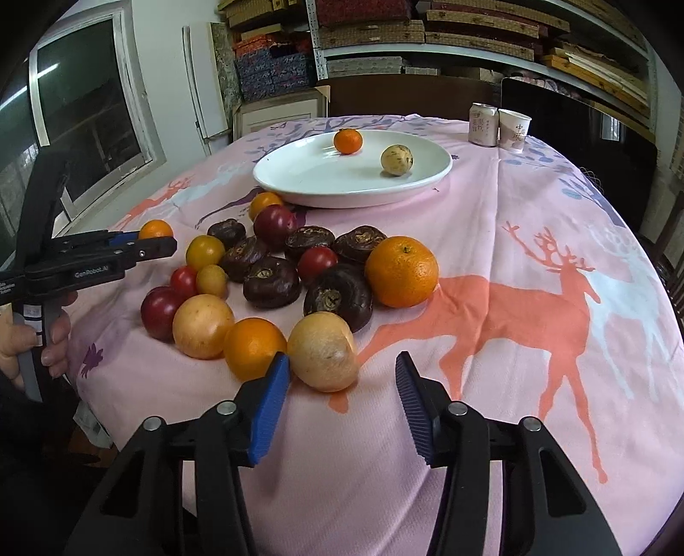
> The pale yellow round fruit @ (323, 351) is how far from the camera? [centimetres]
approx. 11.8 centimetres
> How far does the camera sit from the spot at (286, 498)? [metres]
approx. 0.086 metres
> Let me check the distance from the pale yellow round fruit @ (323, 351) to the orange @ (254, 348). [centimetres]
approx. 3.6 centimetres
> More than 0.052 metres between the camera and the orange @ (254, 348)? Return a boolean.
true
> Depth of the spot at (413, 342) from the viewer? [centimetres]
approx. 14.7 centimetres
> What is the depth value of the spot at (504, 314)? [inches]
approx. 6.0 inches
